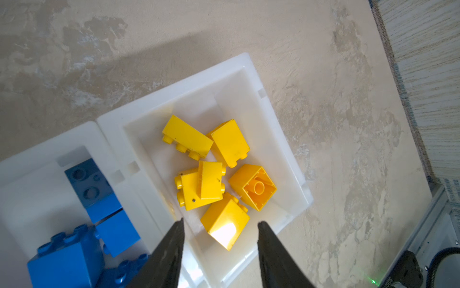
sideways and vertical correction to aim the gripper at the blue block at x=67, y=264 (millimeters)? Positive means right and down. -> [-114, 44]
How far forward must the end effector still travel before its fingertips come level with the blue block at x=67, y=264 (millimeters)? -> 8
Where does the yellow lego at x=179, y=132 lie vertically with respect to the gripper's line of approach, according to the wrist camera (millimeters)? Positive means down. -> -24
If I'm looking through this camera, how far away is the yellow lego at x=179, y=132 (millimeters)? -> 155
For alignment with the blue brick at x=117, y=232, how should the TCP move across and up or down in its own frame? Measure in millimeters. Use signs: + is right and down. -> [-94, 48]
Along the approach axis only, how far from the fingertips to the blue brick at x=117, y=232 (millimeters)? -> 35
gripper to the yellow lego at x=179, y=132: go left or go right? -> left
